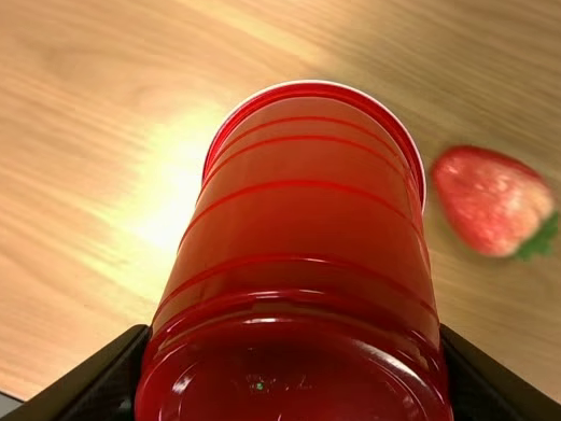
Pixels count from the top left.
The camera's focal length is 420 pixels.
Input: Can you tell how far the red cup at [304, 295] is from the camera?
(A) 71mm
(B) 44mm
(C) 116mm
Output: A
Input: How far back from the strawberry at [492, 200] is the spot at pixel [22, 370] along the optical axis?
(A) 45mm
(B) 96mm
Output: B
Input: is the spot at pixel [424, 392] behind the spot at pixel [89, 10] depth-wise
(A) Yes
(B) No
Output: B
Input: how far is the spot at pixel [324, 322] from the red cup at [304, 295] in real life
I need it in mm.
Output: 6mm
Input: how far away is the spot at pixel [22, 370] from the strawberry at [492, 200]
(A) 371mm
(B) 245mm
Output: A
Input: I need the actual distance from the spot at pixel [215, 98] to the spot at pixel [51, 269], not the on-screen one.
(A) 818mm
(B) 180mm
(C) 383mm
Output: B
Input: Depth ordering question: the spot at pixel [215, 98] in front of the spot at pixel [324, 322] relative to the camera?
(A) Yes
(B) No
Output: B
